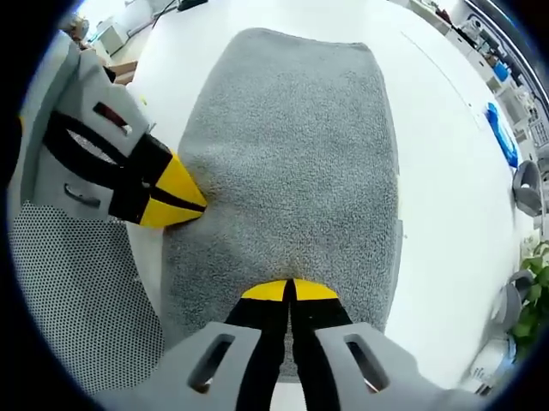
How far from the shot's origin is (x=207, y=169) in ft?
0.426

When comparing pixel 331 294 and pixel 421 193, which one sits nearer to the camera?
pixel 331 294

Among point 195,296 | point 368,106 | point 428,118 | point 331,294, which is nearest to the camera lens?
point 331,294

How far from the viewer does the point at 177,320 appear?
0.110 metres

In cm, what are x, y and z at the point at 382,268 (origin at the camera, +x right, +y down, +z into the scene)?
(7.1, 5.0, 11.1)

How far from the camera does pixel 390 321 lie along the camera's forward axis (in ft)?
0.385

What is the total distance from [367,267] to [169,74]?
0.303 m

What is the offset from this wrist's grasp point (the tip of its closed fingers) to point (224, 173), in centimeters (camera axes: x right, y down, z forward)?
(-5.6, -7.5, 0.1)

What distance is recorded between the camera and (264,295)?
8.4 cm

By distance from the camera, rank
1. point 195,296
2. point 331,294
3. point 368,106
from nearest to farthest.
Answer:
point 331,294, point 195,296, point 368,106

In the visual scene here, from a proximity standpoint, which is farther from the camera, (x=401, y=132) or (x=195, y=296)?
(x=401, y=132)

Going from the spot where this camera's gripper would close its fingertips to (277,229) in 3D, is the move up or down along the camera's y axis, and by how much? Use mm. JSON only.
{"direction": "up", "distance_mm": 36}

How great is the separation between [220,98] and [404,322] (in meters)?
0.283

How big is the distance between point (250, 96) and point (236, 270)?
146 millimetres

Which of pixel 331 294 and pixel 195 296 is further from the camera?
pixel 195 296

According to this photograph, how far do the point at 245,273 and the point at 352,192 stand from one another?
94mm

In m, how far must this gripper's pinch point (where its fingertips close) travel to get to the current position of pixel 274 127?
0.114

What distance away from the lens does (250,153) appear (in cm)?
13.1

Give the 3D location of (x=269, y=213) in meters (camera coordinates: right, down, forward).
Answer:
(-0.010, 0.010, 0.123)

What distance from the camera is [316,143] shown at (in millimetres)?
131

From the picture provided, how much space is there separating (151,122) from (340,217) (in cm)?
12.9

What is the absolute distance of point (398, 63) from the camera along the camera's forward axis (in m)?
0.181

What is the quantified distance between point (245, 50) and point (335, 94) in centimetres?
12.9

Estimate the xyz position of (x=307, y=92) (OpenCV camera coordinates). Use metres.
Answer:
(0.021, -0.097, 0.142)

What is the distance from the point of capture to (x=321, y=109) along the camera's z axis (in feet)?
0.449

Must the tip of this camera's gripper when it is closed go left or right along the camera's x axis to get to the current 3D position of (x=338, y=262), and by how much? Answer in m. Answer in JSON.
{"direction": "right", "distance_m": 0.025}

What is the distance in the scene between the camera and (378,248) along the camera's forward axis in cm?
11.4
